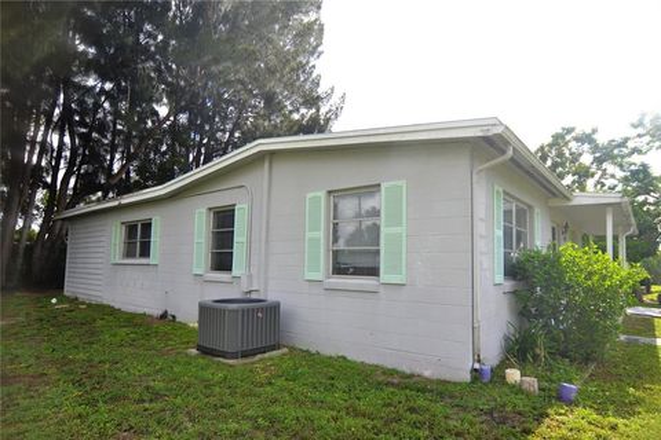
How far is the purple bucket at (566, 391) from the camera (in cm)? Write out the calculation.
Endpoints: (567, 383), (567, 403)
True size ≈ 19.5 cm
Size in pixels = 403 - 383 = 20 px
Focal length ≈ 410 px
Depth = focal length × true size / size in pixels = 410 × 19.5 / 20 = 399.8 cm
